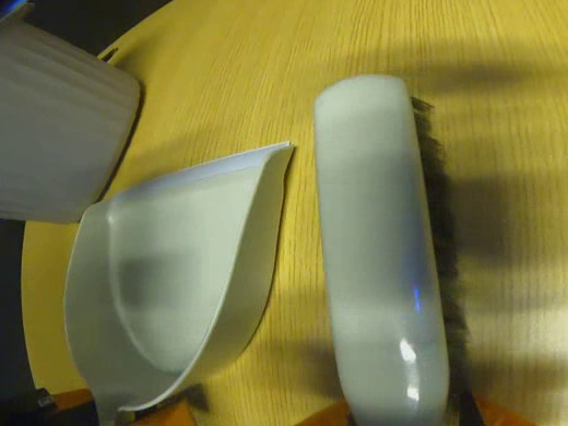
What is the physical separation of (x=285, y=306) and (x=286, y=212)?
53 mm

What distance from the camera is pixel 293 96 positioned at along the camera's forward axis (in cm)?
19.6

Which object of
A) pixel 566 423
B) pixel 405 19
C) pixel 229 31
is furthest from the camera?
pixel 229 31

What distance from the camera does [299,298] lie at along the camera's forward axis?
0.545 feet

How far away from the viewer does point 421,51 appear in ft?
0.537

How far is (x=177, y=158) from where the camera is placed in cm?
23.6

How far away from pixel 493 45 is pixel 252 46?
15.9cm

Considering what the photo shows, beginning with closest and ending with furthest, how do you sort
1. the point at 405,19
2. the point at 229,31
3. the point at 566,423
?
the point at 566,423 < the point at 405,19 < the point at 229,31

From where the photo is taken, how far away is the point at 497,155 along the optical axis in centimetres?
13.3

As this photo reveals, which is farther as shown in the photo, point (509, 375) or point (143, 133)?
point (143, 133)

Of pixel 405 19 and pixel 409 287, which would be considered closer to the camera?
pixel 409 287

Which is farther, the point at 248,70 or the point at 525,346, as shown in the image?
the point at 248,70

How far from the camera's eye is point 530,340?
108mm

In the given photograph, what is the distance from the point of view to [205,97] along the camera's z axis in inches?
9.44

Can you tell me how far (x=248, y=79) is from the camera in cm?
22.1

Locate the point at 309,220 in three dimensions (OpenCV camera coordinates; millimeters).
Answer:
(13, 4, 172)

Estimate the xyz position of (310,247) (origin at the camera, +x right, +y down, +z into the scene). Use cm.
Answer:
(1.3, 1.9, 16.9)

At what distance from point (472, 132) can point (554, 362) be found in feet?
0.411

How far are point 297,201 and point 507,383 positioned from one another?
140mm

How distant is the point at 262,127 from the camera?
0.663 feet

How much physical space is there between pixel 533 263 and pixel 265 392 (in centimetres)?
15.5

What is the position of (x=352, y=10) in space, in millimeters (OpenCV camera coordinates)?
(29, -156, 196)

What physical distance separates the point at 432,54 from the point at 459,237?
0.116 meters
